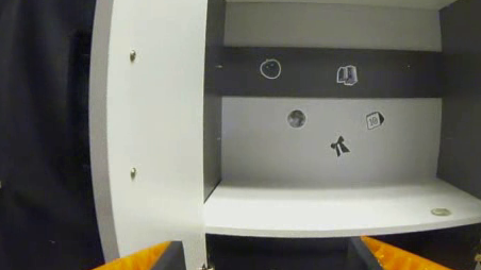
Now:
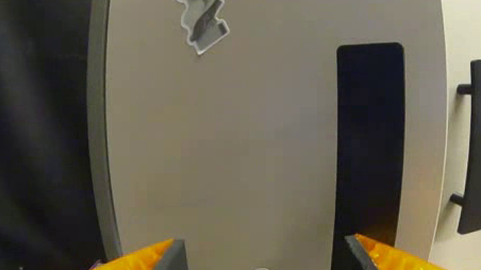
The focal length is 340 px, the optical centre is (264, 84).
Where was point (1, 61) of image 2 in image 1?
[52, 56]
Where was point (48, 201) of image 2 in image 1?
[88, 178]
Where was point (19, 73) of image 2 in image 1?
[70, 67]
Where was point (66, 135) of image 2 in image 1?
hidden
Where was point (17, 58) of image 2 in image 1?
[68, 54]
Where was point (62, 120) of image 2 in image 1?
hidden
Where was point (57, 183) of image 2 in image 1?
hidden
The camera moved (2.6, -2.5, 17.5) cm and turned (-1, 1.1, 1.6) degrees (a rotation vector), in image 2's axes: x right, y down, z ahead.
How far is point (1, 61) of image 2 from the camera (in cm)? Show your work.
Same point in image 1: (52, 56)
Lens distortion: too large to triangulate
Depth by eye ≈ 68.6 cm
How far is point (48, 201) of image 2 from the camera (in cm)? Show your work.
Same point in image 1: (88, 178)
Lens distortion: too large to triangulate
Depth by eye ≈ 69.7 cm
